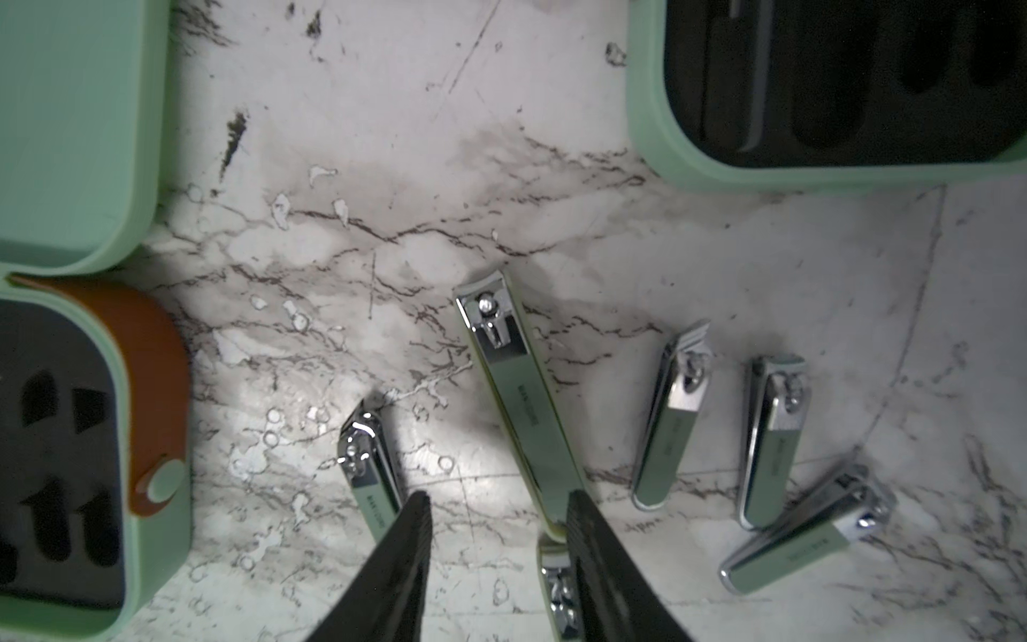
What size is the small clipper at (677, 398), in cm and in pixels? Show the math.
Physical size ≈ 5.9 cm
Edge pixels: (651, 509), (696, 323)
Apparent size = √((696 − 651)² + (509 − 323)²) = 191 px
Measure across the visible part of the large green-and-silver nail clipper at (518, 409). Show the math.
Physical size ≈ 1.6 cm
Edge pixels: (500, 416), (551, 398)
Apparent size = √((551 − 500)² + (416 − 398)²) = 54 px
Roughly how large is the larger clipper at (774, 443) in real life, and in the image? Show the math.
Physical size ≈ 5.5 cm
Edge pixels: (765, 527), (784, 356)
Apparent size = √((784 − 765)² + (527 − 356)²) = 172 px
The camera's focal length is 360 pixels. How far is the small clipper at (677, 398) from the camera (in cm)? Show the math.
Distance = focal length × physical size / apparent size = 360 × 5.9 / 191 = 11.1 cm
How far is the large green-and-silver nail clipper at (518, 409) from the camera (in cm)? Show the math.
Distance = focal length × physical size / apparent size = 360 × 1.6 / 54 = 10.7 cm
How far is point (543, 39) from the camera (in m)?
0.10
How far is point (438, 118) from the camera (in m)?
0.11
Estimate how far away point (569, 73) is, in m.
0.10
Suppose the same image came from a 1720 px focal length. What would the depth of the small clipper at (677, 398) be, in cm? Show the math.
Distance = focal length × physical size / apparent size = 1720 × 5.9 / 191 = 53.1 cm
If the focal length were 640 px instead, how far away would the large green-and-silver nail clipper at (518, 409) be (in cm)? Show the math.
Distance = focal length × physical size / apparent size = 640 × 1.6 / 54 = 19.0 cm
